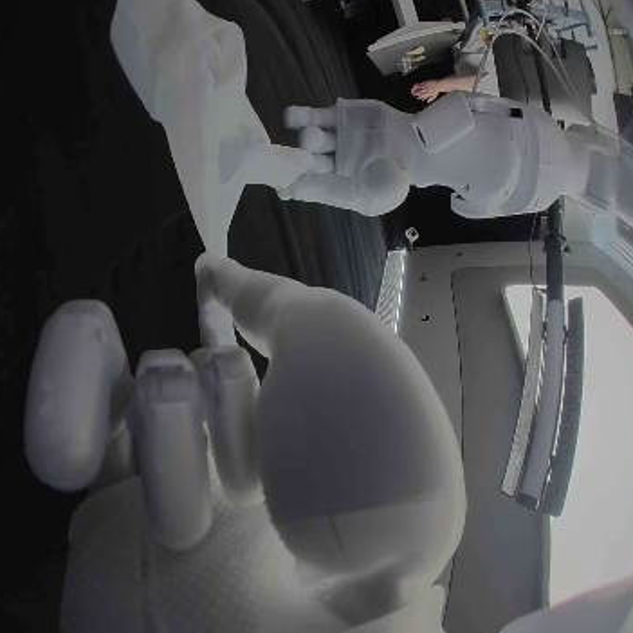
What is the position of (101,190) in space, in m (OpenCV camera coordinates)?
(-0.386, -0.197, 0.316)

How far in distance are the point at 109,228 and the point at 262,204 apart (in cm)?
47.5

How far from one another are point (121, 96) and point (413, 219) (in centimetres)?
295.0

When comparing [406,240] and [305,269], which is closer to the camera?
[305,269]

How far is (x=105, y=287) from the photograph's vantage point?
332 millimetres

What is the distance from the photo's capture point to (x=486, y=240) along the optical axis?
2521 mm

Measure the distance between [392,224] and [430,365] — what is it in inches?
62.39

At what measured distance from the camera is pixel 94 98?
0.275 meters

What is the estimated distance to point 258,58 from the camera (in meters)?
0.720

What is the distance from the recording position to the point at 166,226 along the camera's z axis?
1.487ft

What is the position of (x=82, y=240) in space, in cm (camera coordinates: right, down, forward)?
(-39.9, -11.4, 29.0)

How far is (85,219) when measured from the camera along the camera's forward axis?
29.3 centimetres

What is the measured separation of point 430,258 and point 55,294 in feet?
10.186

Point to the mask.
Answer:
[188,78]

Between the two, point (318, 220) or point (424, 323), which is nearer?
point (318, 220)

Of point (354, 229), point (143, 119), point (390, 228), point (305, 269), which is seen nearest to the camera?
point (143, 119)

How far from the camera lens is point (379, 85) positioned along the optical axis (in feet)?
6.558

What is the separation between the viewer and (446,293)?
230.4 centimetres
